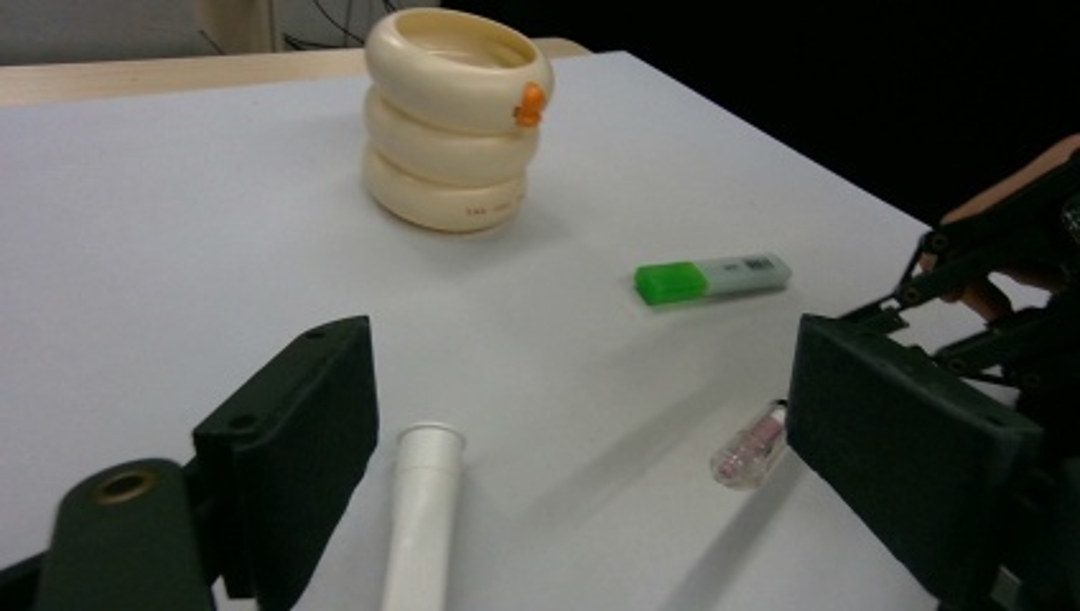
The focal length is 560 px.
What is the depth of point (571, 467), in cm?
23.7
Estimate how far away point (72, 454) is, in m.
0.190
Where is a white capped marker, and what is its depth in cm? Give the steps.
Pixel: (421, 523)
Opposite edges: (392, 514), (455, 521)
Size in pixels = √((455 − 392)² + (521 − 514)²) = 63 px
Actual size ≈ 2.1 cm
Distance from the camera = focal length × actual size / size in pixels = 560 × 2.1 / 63 = 18.7 cm
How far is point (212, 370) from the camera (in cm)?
22.7
